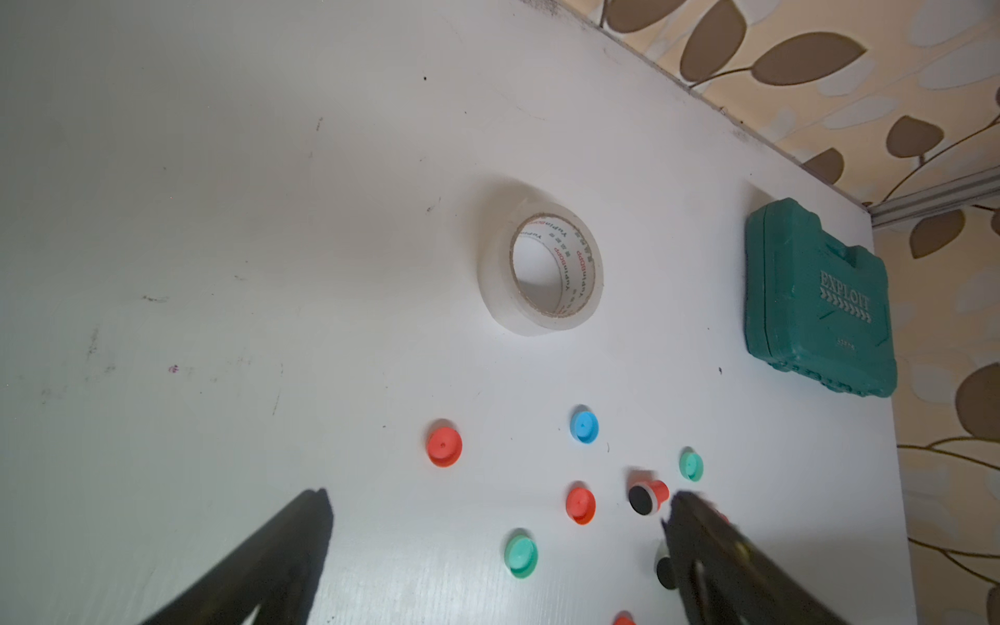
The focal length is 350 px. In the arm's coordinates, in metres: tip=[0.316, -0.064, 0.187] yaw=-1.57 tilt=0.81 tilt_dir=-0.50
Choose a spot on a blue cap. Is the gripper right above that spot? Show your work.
Blue cap: at (584, 425)
Going straight down, the gripper lands at: (389, 438)
Error right in the picture ≈ 0.169 m
Error up in the picture ≈ 0.003 m
Picture right, in the arm's axes = (cos(yaw), sin(yaw)) = (cos(-1.57), sin(-1.57)) = (0.001, -1.000)
Picture up, in the arm's axes = (-sin(yaw), cos(yaw)) = (1.000, 0.001)
Move = error right × picture right + error up × picture up = 0.169 × (0.001, -1.000) + 0.003 × (1.000, 0.001) = (0.003, -0.169) m
Goal = tip + move = (0.316, -0.064) + (0.003, -0.169) = (0.319, -0.233) m
Length of the move = √(0.003² + (-0.169)²) = 0.169 m
Lined up (within 0.02 m)? 0.169 ≥ 0.02, so no
